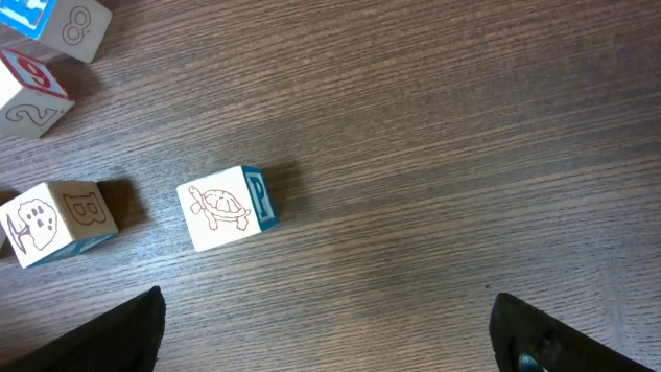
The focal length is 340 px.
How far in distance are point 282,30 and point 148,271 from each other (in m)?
0.142

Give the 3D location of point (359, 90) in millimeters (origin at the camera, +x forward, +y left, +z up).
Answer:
(167, -14, 47)

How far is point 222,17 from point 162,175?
8.7 centimetres

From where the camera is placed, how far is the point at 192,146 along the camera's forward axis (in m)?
0.174

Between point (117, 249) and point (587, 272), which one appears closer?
point (587, 272)

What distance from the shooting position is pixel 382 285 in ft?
0.545

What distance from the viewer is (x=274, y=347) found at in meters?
0.171

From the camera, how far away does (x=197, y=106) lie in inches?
6.84

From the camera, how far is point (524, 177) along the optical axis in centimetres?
16.0

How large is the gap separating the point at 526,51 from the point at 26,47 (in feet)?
0.853

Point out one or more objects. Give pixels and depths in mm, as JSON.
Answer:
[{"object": "red-numbered cube", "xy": [28, 92], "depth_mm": 156}]

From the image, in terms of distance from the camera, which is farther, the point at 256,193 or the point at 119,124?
the point at 119,124

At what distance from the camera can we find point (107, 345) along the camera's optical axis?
71 mm

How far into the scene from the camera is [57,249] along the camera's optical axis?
149 millimetres

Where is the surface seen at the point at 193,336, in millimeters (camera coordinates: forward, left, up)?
(175, 71, -78)

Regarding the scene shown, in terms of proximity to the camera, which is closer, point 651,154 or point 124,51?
point 651,154

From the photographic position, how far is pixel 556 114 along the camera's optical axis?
0.159 meters

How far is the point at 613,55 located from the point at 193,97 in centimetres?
20.4
